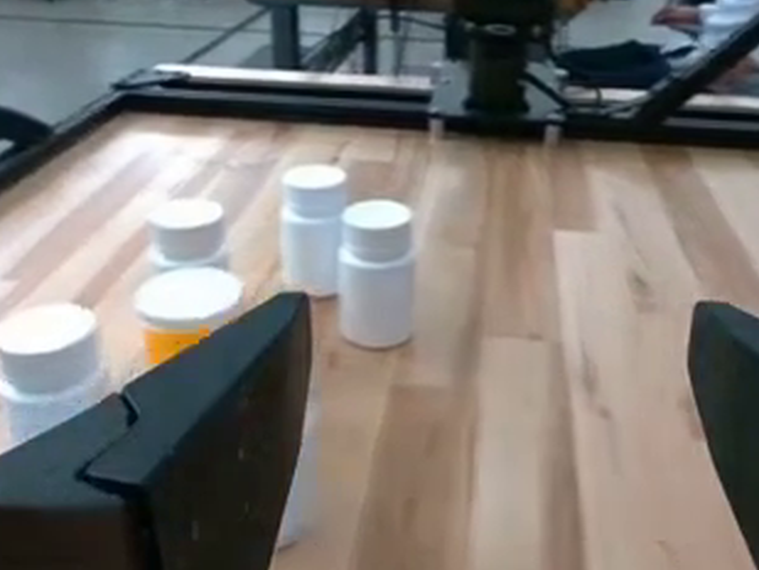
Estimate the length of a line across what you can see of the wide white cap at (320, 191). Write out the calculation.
Actual size ≈ 3.5 cm
Endpoints: (286, 191), (347, 191)
Apparent size = 347 − 286 = 61 px
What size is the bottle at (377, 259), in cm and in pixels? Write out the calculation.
Actual size ≈ 7.8 cm
Endpoints: (377, 202), (377, 347)
Apparent size = 347 − 202 = 145 px
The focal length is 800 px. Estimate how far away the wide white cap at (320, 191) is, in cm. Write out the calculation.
Distance = focal length × actual size ÷ apparent size = 800 × 3.5 ÷ 61 = 45.9 cm
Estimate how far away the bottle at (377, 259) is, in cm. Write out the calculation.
Distance = focal length × actual size ÷ apparent size = 800 × 7.8 ÷ 145 = 43.0 cm
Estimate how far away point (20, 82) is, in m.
3.296
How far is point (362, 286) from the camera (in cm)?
41.6
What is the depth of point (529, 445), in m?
0.358
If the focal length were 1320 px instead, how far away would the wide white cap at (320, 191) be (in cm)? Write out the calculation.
Distance = focal length × actual size ÷ apparent size = 1320 × 3.5 ÷ 61 = 75.7 cm
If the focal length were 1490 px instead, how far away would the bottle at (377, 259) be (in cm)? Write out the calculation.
Distance = focal length × actual size ÷ apparent size = 1490 × 7.8 ÷ 145 = 80.2 cm
